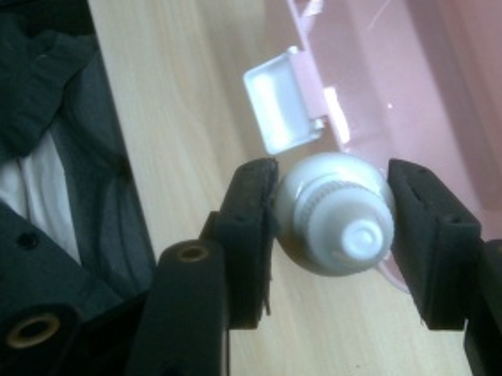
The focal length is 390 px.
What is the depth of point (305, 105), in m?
0.176
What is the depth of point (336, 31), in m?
0.312
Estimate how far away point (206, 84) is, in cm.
30.0
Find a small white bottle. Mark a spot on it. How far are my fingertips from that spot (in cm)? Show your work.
Where the fingertips would meet: at (323, 193), depth ≈ 11.2 cm
Small white bottle: at (334, 197), depth ≈ 8.1 cm
Ahead = object depth - fingertip depth = 8.1 - 11.2 = -3.1 cm
Right of the fingertips ≈ 0.0 cm
Down from the fingertips ≈ -0.1 cm
Straight-line distance = √(ahead² + right² + down²) = √((-3.1)² + 0.0² + (-0.1)²) = 3.1 cm
